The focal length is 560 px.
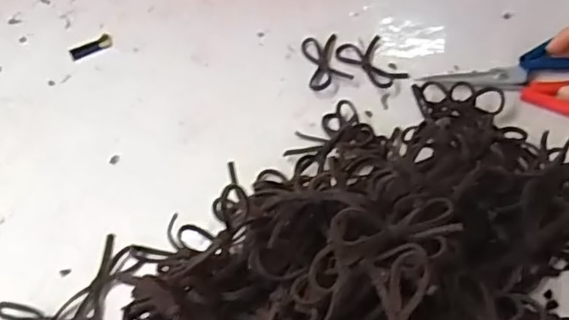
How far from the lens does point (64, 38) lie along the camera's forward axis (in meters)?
0.57

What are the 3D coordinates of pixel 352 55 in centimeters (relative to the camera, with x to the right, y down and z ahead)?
(6.1, -9.1, 49.2)

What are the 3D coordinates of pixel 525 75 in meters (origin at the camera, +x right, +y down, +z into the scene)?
(0.194, -0.067, 0.443)

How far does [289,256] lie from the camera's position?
1.029 feet

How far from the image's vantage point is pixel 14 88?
1.726 feet

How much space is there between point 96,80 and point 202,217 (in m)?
0.20

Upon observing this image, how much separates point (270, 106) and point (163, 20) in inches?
6.64

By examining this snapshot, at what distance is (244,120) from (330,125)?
0.07m

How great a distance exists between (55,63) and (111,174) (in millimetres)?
160

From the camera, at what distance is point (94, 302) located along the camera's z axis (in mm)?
365

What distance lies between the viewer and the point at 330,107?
456 mm

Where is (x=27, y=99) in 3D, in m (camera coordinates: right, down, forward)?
(-0.232, -0.054, 0.515)

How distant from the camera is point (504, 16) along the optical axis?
0.50 metres

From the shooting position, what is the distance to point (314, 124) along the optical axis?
451 millimetres

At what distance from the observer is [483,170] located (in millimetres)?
338

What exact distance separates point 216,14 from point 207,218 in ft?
0.80

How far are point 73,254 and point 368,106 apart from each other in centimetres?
25.2

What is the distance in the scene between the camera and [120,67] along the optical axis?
1.733ft
